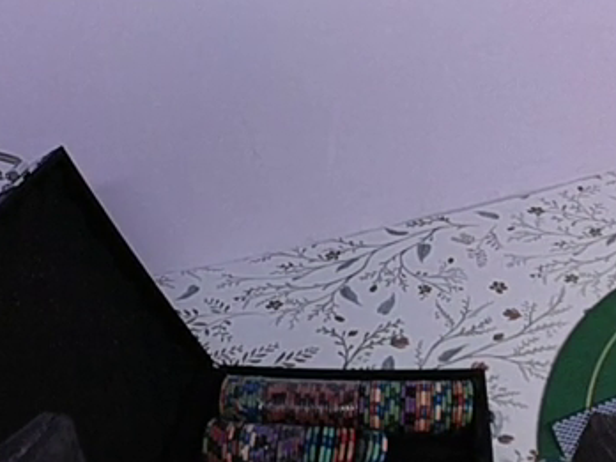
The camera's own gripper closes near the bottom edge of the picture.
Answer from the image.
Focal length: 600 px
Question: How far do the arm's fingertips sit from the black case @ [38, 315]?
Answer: My estimate: 277 mm.

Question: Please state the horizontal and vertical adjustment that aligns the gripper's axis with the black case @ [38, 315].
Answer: Shift 167 mm to the left and 133 mm down.

